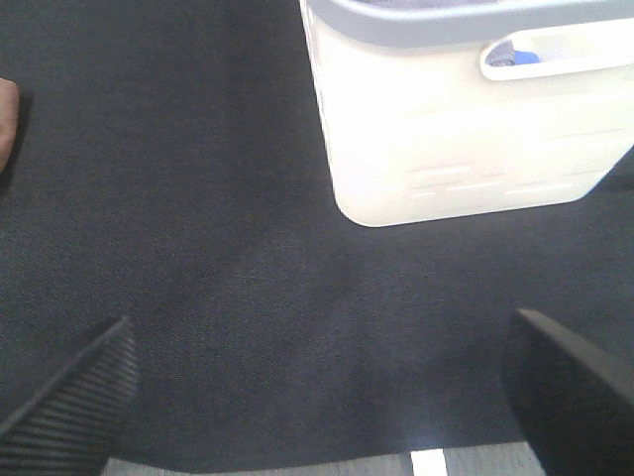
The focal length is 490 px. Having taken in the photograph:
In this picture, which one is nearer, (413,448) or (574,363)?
(574,363)

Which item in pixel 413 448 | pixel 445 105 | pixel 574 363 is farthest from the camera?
pixel 413 448

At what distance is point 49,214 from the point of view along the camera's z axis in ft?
1.359

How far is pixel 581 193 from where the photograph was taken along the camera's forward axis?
1.245 ft

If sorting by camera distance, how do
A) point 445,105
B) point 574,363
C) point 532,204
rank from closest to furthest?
point 574,363, point 445,105, point 532,204

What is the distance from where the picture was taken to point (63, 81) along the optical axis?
49.9 cm

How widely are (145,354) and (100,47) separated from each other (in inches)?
13.61

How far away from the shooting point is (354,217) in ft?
1.278

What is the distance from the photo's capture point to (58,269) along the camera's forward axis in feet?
1.270

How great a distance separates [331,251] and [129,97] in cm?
26.2

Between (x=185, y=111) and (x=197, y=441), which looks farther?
(x=185, y=111)

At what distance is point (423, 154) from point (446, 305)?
0.398ft

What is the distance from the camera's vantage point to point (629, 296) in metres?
0.357

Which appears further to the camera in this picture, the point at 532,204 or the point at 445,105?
the point at 532,204

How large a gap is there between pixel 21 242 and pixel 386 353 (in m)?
0.300

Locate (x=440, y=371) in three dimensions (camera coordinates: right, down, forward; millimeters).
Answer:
(83, 102, 336)

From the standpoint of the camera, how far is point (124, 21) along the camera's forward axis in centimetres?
55.0

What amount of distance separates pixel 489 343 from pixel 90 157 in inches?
14.42

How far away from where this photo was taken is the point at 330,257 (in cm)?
38.5

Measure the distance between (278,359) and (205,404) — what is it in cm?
5.6

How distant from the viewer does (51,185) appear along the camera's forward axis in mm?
431

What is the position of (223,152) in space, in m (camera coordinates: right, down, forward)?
(-0.085, -0.062, 0.448)

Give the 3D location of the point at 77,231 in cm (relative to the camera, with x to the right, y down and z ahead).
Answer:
(-19.4, 0.9, 40.5)
